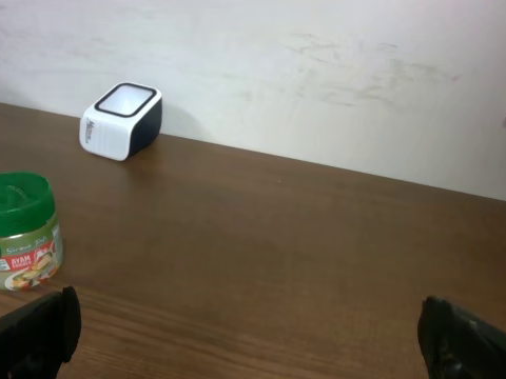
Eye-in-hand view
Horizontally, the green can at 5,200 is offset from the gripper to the left.
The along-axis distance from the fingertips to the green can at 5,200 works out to 166 mm.
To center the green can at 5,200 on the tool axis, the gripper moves 186 mm to the left and 48 mm down.
